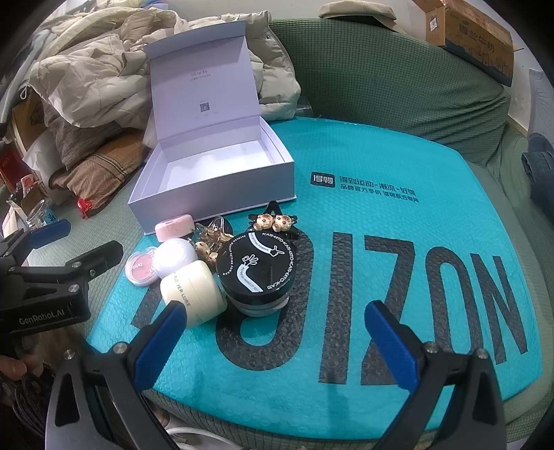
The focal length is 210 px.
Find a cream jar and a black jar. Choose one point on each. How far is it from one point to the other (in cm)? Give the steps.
Cream jar: at (194, 293), depth ≈ 15.9 cm
Black jar: at (256, 270), depth ≈ 16.6 cm
Difference across the image ≈ 5.3 cm
Depth difference = 16.6 - 15.9 = 0.7 cm
Distance = sqrt(difference across the image^2 + depth difference^2) = sqrt(5.3^2 + 0.7^2) = 5.3 cm
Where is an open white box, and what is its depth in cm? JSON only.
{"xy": [215, 180], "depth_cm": 23.8}
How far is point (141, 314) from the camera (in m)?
0.19
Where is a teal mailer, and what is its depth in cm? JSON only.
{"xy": [381, 207], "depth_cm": 28.0}
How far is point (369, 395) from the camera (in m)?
0.13
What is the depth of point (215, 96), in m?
0.35
